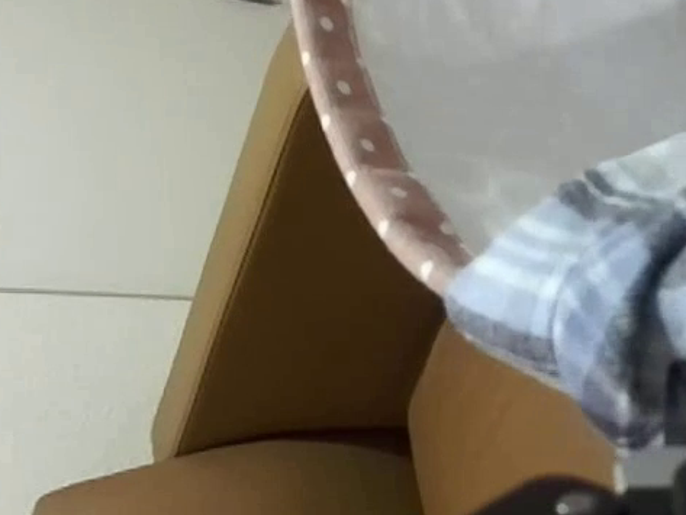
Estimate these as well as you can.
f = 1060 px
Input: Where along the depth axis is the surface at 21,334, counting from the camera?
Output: 1.68 metres.
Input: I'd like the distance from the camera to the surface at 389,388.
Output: 1.34 metres.
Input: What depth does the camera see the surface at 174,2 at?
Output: 2.47 metres.
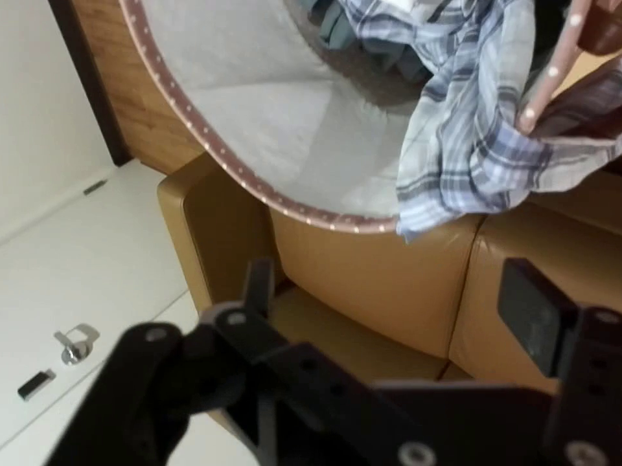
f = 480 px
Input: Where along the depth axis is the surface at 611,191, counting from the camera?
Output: 1.00 metres.
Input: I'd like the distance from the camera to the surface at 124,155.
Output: 2.71 metres.
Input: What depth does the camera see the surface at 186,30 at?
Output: 0.46 metres.
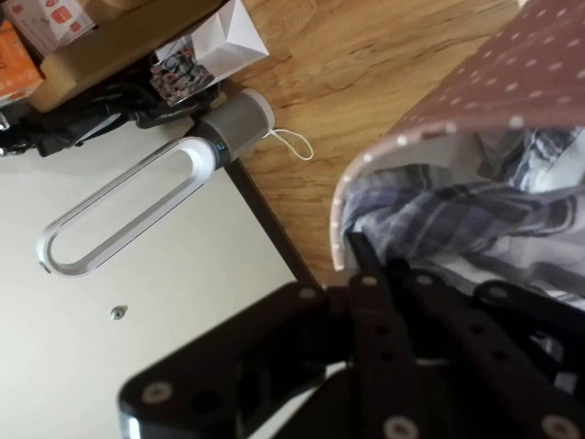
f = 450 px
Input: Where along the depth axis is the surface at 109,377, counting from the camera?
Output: 2.08 metres.
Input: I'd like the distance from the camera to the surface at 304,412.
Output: 0.08 metres.
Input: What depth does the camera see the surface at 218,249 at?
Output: 2.44 metres.
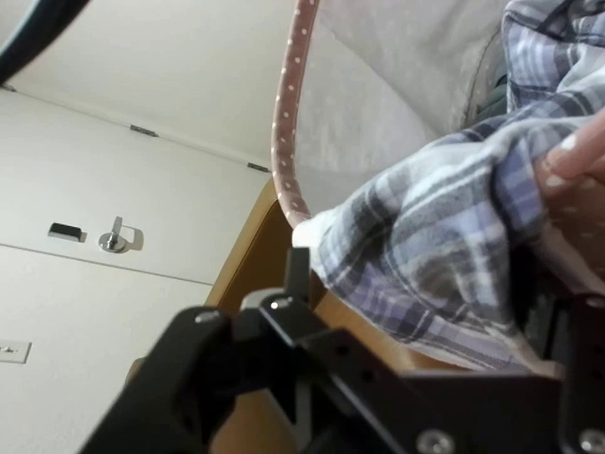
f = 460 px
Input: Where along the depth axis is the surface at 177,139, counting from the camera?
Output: 2.50 metres.
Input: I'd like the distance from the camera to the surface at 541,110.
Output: 0.23 metres.
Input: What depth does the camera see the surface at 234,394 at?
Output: 0.12 metres.
